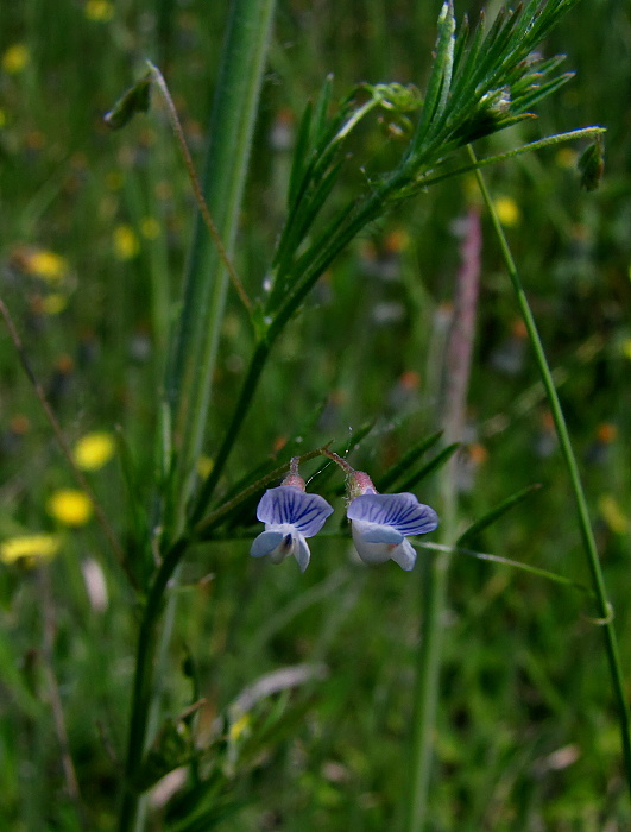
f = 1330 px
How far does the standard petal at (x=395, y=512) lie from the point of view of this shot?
about 113 mm
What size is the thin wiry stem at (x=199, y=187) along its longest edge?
about 27 mm
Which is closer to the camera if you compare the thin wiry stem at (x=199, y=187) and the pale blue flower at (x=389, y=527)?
the pale blue flower
